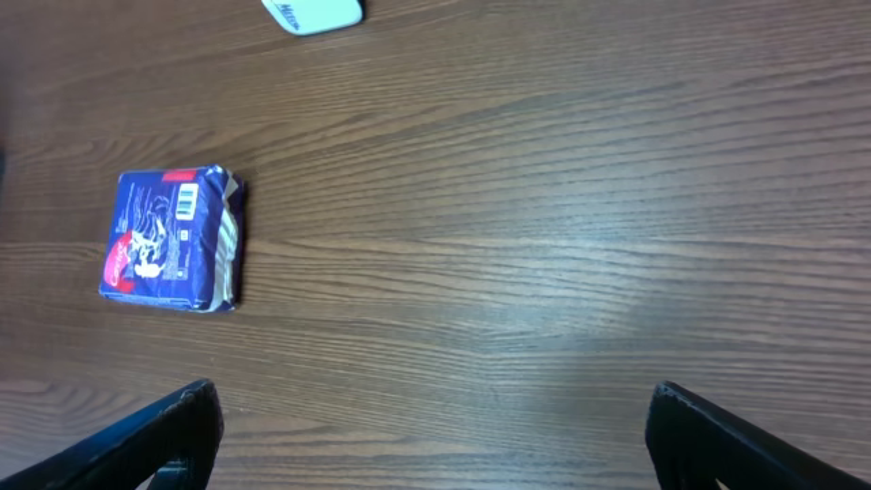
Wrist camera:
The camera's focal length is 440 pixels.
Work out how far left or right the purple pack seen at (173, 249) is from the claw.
left: 234 mm

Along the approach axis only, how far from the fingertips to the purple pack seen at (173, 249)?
283 mm

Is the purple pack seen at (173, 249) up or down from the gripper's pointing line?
down

